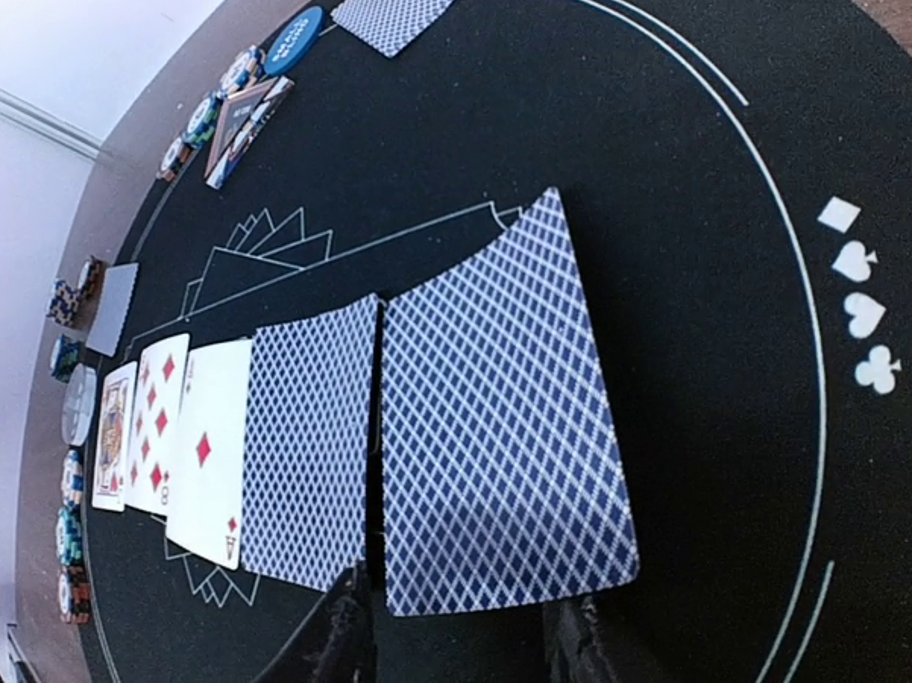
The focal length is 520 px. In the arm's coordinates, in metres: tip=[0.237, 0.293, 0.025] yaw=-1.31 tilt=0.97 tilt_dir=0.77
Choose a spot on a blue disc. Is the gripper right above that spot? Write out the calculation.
Blue disc: at (299, 34)
Going straight down, the gripper lands at: (469, 588)
Offset right in the image ≈ -0.106 m
Offset up in the image ≈ 0.257 m
Image right, in the arm's axes = (cos(yaw), sin(yaw)) = (cos(-1.31), sin(-1.31)) = (0.258, -0.966)
Image up, in the arm's axes = (-sin(yaw), cos(yaw)) = (0.966, 0.258)
Move = offset right × image right + offset up × image up = -0.106 × (0.258, -0.966) + 0.257 × (0.966, 0.258) = (0.221, 0.169) m
Target = tip + move = (0.237, 0.293) + (0.221, 0.169) = (0.458, 0.462) m
Distance to move = √(0.221² + 0.169²) = 0.278 m
Lined up (within 0.02 m)? 0.278 ≥ 0.02, so no
